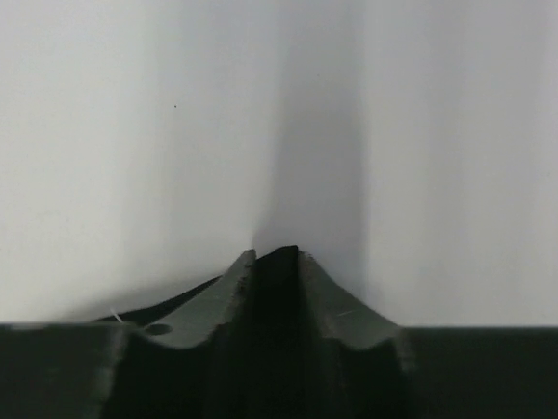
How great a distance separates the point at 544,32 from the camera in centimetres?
13.2

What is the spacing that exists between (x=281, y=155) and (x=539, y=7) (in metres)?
0.105

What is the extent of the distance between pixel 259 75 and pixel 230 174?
0.133 feet

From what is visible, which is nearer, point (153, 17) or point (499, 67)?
point (499, 67)

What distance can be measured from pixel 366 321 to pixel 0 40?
0.198 metres

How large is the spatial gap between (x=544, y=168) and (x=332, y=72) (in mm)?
85

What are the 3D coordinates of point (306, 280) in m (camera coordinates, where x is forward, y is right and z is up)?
(0.110, 0.008, -0.021)

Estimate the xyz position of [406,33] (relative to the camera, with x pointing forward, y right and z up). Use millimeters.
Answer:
(140, 47, 65)

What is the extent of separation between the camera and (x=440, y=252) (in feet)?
0.468

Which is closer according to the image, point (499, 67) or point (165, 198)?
point (499, 67)

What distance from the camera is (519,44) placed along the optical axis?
13.3 centimetres

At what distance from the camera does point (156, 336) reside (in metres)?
0.069

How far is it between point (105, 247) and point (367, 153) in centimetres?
11.9

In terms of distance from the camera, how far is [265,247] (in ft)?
0.504

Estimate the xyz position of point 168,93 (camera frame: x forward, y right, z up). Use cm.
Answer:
(15.7, -4.6, 4.8)

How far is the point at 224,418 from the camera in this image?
0.227 feet

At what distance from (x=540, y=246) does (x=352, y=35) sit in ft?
0.344

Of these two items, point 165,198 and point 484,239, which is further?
point 165,198

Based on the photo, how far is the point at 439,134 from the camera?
0.140 meters

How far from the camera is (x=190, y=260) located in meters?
0.160

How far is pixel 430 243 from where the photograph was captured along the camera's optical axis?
14.3 cm
